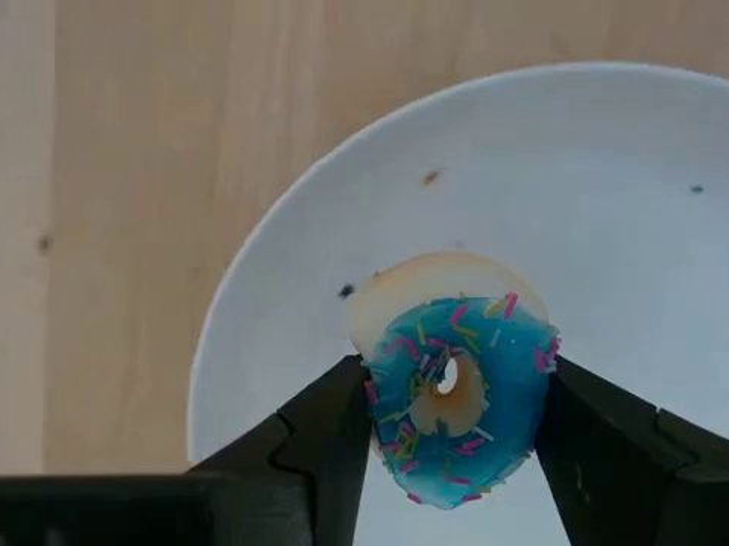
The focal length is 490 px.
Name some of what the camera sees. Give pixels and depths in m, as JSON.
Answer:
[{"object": "tiny blue donut", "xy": [451, 408], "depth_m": 0.097}, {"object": "white plate", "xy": [699, 213], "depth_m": 0.119}]

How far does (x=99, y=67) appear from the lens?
134mm

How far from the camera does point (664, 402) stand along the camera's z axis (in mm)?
136

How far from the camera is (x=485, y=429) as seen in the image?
0.09 metres

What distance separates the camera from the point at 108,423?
16.1 cm

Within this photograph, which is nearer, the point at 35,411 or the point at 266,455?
the point at 266,455

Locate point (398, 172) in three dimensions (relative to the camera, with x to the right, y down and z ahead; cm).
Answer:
(0.9, -2.5, 12.1)

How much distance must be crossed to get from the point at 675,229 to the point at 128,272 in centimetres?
15.2

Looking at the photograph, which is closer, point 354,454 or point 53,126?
point 354,454

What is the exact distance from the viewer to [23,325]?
0.509 feet

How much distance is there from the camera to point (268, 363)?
0.438ft

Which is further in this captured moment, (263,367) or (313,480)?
(263,367)

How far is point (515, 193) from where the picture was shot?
12.4 centimetres

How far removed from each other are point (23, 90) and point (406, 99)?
0.338 ft

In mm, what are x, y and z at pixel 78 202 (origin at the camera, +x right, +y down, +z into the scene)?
(-80, -20, 144)

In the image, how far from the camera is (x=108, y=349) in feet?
0.51

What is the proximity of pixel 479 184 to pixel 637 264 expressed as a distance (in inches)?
1.92

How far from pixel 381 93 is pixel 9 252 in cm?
11.7
